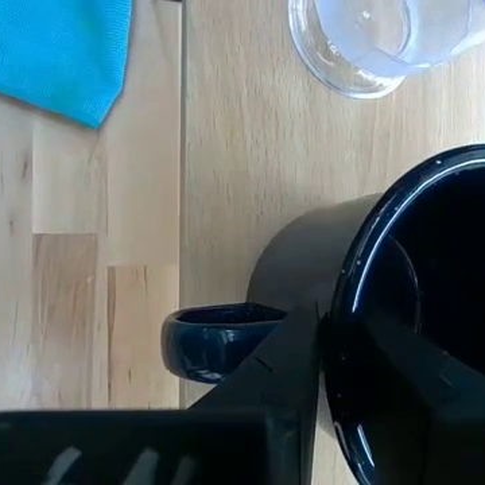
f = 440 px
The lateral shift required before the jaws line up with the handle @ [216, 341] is 2.9 cm left.
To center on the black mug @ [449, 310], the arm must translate right.
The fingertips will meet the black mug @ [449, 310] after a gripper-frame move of 4.8 cm right, 2.8 cm down and 5.3 cm forward.
